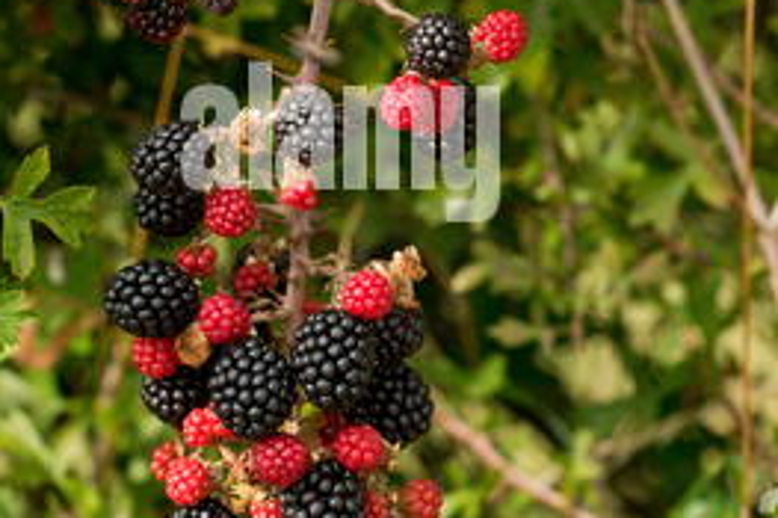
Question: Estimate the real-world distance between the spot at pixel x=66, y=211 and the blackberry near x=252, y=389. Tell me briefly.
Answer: ~11.5 centimeters

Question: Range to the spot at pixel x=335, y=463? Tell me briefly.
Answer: 69.8 centimeters, roughly.

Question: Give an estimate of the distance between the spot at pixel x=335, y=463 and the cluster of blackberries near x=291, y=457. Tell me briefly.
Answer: ~1.1 centimeters

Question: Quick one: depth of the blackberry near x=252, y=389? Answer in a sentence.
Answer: The blackberry near x=252, y=389 sits about 68.9 centimeters away.

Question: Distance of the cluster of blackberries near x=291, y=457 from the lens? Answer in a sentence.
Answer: It's about 69.3 centimeters away.

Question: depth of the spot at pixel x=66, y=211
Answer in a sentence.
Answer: It's roughly 78.7 centimeters from the lens.

